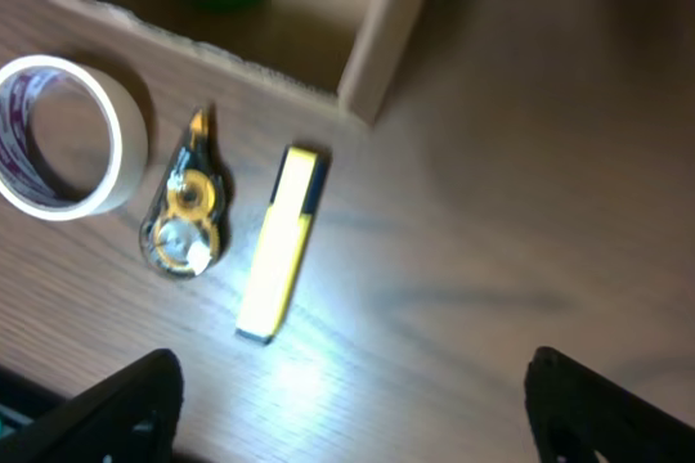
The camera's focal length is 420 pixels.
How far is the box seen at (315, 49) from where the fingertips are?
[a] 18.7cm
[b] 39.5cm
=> [a] 18.7cm
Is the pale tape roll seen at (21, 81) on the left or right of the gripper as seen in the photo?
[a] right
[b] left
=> [b] left
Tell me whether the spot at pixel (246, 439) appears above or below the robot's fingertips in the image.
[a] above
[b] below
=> [b] below
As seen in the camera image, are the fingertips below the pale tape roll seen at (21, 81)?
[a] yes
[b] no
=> [a] yes
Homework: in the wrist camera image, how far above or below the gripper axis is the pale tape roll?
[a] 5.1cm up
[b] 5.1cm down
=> [a] 5.1cm up
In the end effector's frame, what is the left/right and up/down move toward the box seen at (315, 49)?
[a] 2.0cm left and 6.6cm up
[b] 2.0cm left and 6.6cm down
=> [a] 2.0cm left and 6.6cm up
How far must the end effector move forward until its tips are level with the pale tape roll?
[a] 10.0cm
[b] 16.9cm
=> [b] 16.9cm
